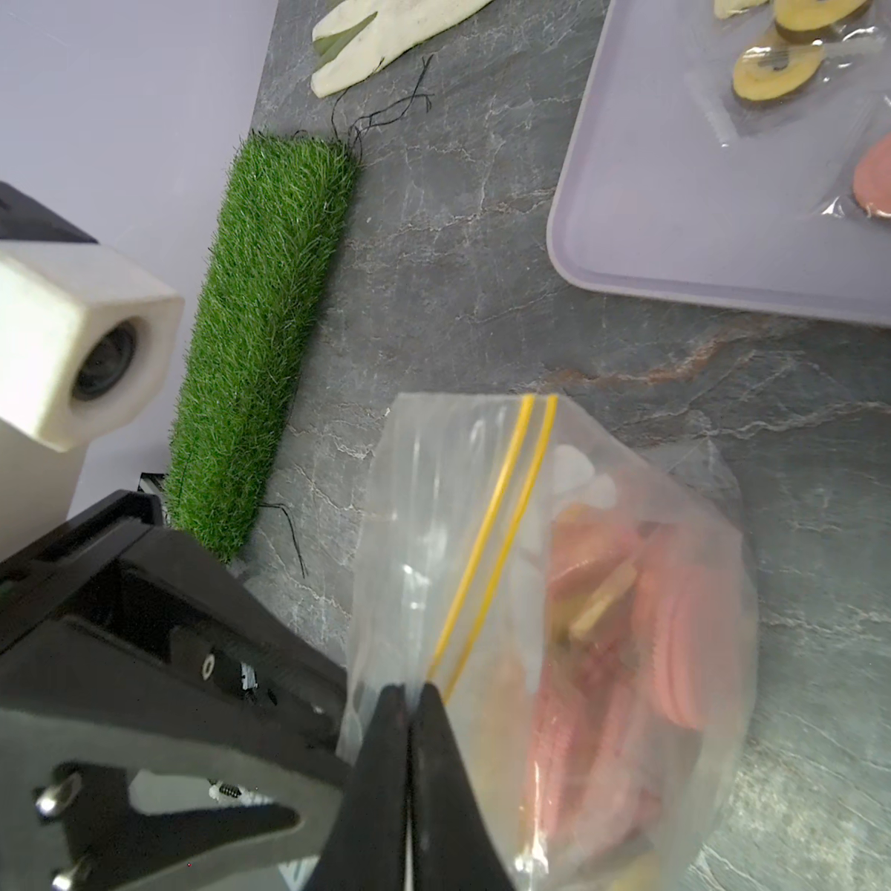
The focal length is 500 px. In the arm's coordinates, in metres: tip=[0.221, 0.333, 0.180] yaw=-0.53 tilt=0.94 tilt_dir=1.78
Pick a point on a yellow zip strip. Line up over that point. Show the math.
Yellow zip strip: pixel (436, 660)
Going straight down, the gripper lands at: (671, 612)
Error right in the picture ~ 0.010 m (measured parallel to the ground, though from here the point appears left of the landing spot)
Error up in the picture ~ 0.011 m (measured parallel to the ground, though from here the point appears below the landing spot)
Picture right, in the arm's axes = (cos(yaw), sin(yaw)) = (cos(-0.53), sin(-0.53)) = (0.863, -0.506)
Picture up, in the arm's axes = (-sin(yaw), cos(yaw)) = (0.506, 0.863)
Move = error right * picture right + error up * picture up = 0.010 * (0.863, -0.506) + 0.011 * (0.506, 0.863) = (0.014, 0.004) m
Goal = tip + move = (0.221, 0.333) + (0.014, 0.004) = (0.235, 0.337) m
Length of the move = sqrt(0.014**2 + 0.004**2) = 0.015 m
Lined up before moving (within 0.02 m)? 0.015 < 0.02, so yes
